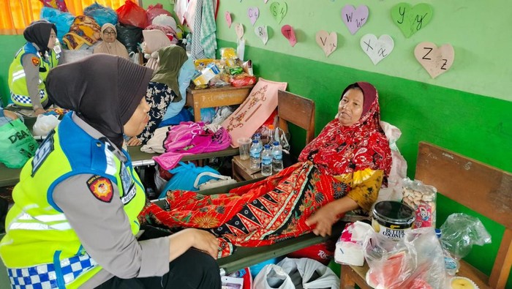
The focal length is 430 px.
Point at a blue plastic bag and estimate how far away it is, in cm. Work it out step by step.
Pixel: (187, 178)
Edges: (160, 192), (214, 169)
Apparent span = √((214 - 160)² + (192 - 169)²) = 59 px
Physical span ≈ 30.9 cm
Distance from the camera = focal length · physical span / apparent span = 430 · 30.9 / 59 = 225.2 cm
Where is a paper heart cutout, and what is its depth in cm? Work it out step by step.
Pixel: (434, 58)
Edges: (414, 52), (453, 63)
Apparent span = √((453 - 414)² + (63 - 52)²) = 41 px
Physical span ≈ 14.0 cm
Distance from the camera = focal length · physical span / apparent span = 430 · 14.0 / 41 = 146.8 cm
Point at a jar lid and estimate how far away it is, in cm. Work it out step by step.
Pixel: (394, 212)
Edges: (373, 208), (415, 216)
Apparent span = √((415 - 373)² + (216 - 208)²) = 43 px
Physical span ≈ 13.7 cm
Distance from the camera = focal length · physical span / apparent span = 430 · 13.7 / 43 = 137.0 cm
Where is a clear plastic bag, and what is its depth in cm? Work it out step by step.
Pixel: (462, 234)
Edges: (440, 238), (486, 230)
Apparent span = √((486 - 440)² + (238 - 230)²) = 47 px
Physical span ≈ 15.2 cm
Distance from the camera = focal length · physical span / apparent span = 430 · 15.2 / 47 = 139.1 cm
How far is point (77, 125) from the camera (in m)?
1.110
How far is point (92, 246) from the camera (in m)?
1.066
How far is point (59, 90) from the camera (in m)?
1.080
